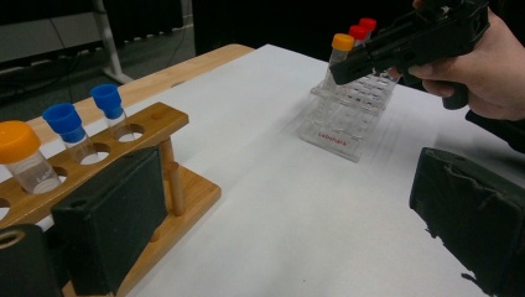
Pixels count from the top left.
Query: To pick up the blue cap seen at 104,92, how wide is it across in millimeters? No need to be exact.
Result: 15 millimetres
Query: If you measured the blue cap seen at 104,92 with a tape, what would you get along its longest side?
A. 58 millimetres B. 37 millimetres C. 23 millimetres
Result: C
